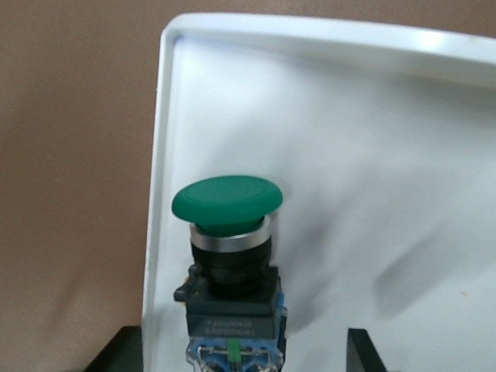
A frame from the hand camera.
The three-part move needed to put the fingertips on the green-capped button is 1 centimeter to the left, 6 centimeters up and 0 centimeters forward.
